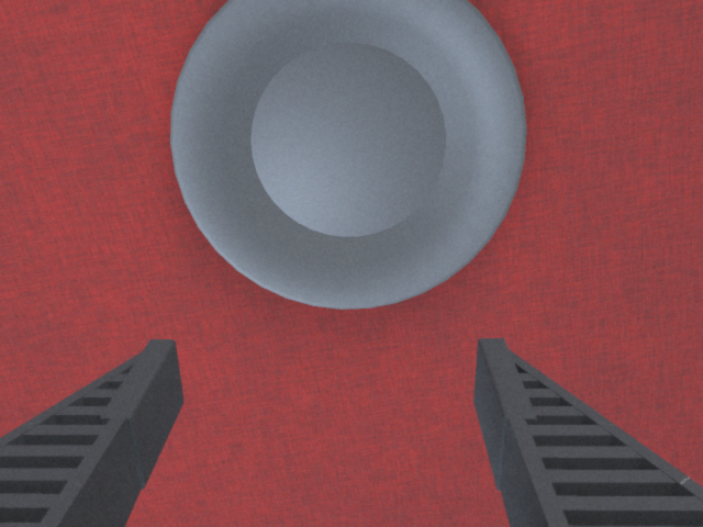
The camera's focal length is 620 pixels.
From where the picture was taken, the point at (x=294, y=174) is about 0.406 meters away.
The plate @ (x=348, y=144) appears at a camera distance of 0.399 meters.
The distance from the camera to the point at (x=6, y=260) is 0.434 meters.
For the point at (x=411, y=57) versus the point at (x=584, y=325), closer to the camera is the point at (x=411, y=57).
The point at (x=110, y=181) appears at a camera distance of 0.412 meters.
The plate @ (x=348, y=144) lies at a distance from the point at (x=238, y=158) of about 0.071 meters.
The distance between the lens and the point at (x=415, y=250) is 0.419 meters.
